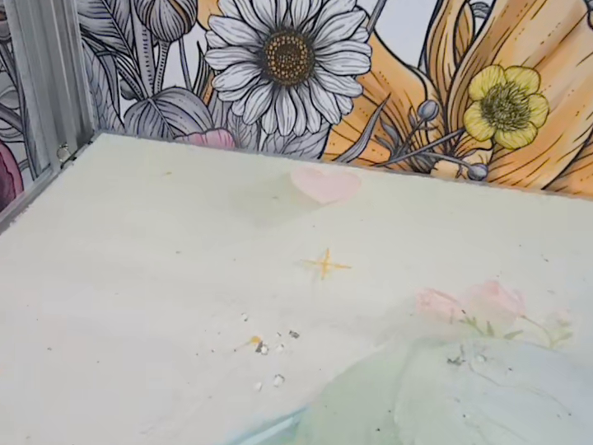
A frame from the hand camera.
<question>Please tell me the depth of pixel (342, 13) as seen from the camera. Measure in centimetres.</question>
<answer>43.9 centimeters.</answer>
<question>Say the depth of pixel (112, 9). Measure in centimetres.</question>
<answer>46.8 centimeters.</answer>
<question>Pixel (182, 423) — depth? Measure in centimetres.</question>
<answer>23.3 centimeters.</answer>
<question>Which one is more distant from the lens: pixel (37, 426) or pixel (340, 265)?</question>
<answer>Pixel (340, 265).</answer>
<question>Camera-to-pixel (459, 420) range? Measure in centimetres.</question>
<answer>24.7 centimeters.</answer>
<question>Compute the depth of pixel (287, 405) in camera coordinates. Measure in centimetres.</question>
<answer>24.6 centimeters.</answer>
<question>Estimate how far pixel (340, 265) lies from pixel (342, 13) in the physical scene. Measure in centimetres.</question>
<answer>19.4 centimeters.</answer>
